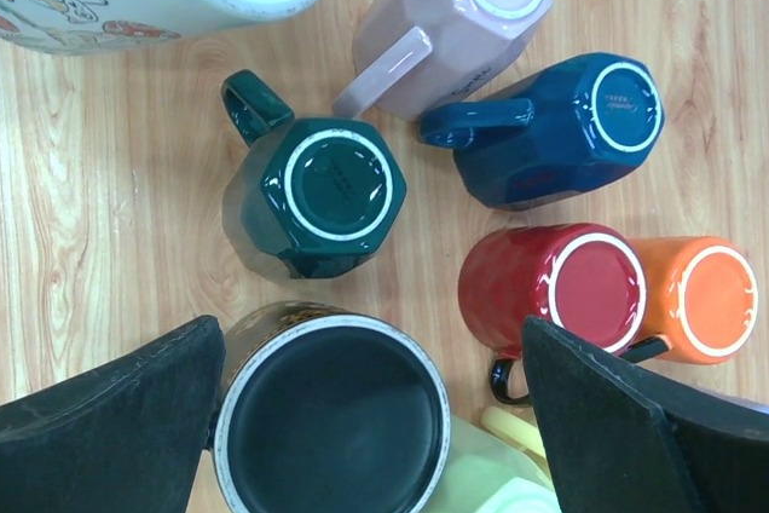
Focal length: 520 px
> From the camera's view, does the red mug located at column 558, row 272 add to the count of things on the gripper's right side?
yes
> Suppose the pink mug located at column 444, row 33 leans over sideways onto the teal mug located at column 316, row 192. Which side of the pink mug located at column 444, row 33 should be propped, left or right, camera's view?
left
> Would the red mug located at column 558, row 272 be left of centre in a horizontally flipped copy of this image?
yes
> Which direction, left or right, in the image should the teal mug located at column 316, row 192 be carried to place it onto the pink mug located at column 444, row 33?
right
